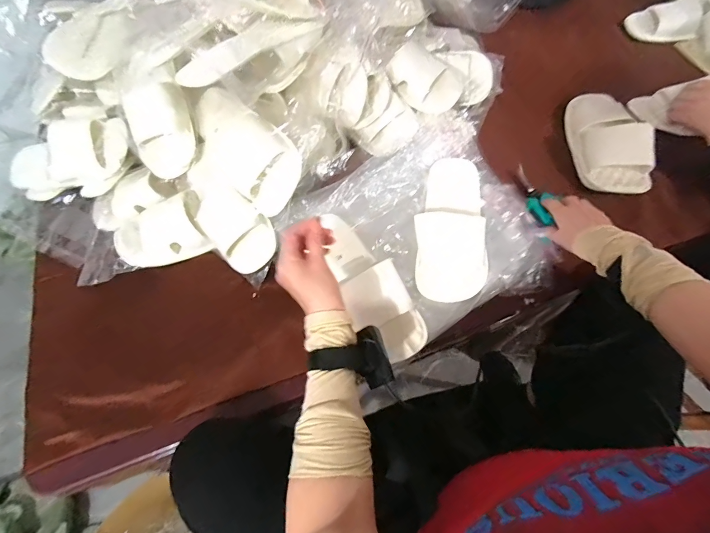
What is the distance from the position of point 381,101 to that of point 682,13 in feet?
2.597

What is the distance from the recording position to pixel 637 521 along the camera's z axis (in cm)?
21.4

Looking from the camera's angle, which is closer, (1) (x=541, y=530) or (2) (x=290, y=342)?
(1) (x=541, y=530)

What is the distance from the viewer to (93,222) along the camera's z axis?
630 millimetres

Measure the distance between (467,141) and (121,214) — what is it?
653 mm

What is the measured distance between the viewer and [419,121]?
25.91 inches

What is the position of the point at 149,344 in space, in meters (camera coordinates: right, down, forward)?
(-0.319, 0.120, 0.532)

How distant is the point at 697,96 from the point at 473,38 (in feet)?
1.493

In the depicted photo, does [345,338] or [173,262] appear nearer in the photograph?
[345,338]

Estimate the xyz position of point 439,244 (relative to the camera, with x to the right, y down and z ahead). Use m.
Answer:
(0.138, -0.036, 0.559)

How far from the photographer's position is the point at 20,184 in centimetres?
66.2

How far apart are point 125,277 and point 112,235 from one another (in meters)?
0.081

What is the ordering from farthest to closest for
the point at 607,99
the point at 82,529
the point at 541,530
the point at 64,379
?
the point at 82,529
the point at 607,99
the point at 64,379
the point at 541,530

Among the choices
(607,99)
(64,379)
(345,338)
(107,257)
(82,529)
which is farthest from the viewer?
(82,529)

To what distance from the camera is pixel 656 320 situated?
15.64 inches

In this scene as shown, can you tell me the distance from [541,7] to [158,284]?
1110 mm

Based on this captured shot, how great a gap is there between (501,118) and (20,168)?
3.940ft

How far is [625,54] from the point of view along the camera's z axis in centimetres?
84.3

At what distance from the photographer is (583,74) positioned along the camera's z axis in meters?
0.902

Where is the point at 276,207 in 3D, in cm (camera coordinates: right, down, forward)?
(-12.1, -9.2, 53.3)

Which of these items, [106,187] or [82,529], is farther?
[82,529]

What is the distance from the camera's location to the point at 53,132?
2.074 feet

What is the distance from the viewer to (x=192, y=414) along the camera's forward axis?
1.614 ft
